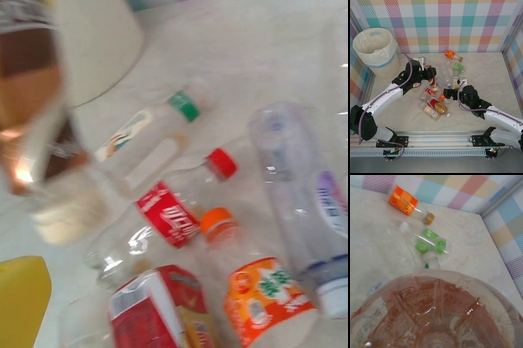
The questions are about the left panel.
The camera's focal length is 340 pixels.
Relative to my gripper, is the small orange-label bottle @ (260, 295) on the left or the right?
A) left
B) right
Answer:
B
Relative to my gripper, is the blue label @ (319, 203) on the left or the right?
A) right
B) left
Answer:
A
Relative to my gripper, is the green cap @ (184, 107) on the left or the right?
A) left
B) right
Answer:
A
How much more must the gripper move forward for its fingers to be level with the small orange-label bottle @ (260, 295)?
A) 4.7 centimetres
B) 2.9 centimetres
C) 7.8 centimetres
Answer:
C
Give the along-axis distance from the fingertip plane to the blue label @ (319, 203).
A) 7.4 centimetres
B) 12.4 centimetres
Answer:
B
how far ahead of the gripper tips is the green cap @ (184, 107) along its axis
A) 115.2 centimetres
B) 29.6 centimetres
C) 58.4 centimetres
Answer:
B
